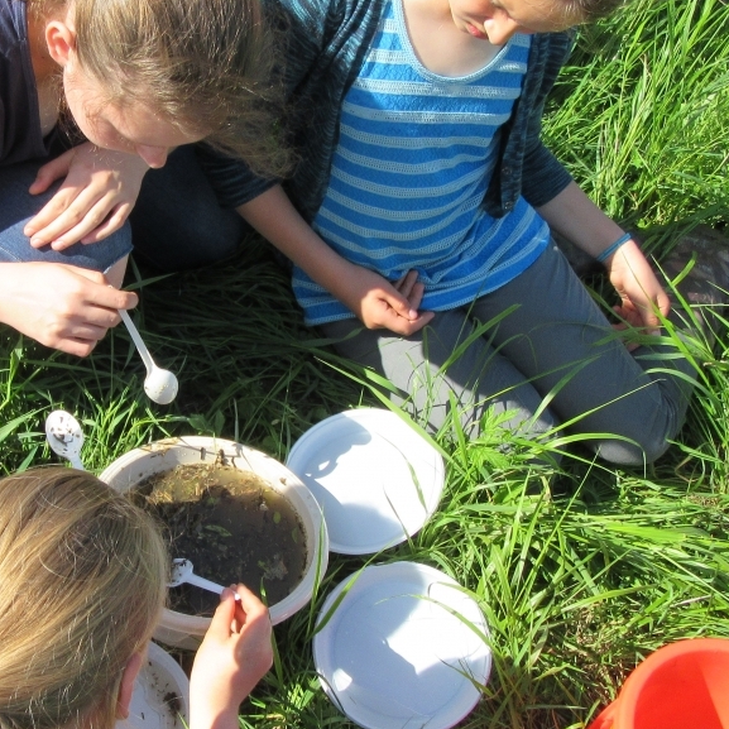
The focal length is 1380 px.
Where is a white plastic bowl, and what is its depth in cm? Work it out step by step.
Position in the image: (263, 470)
Endpoints: (157, 444), (307, 603)
Apparent size = √((307 - 157)² + (603 - 444)²) = 219 px
Actual size ≈ 21.9 cm
Distance = focal length × actual size / apparent size = 1380 × 21.9 / 219 = 138.0 cm
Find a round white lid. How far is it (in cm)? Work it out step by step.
Position in the image: (403, 648)
Endpoints: (339, 584), (466, 716)
Apparent size = √((466 - 339)² + (716 - 584)²) = 183 px
Actual size ≈ 18.7 cm
Distance = focal length × actual size / apparent size = 1380 × 18.7 / 183 = 141.0 cm
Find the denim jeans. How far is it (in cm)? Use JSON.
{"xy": [6, 210], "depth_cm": 138.4}
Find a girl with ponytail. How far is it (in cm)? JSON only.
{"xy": [19, 94], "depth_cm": 129.8}
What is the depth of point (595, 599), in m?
1.421
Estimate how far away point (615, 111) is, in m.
1.749
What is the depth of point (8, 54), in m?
1.261
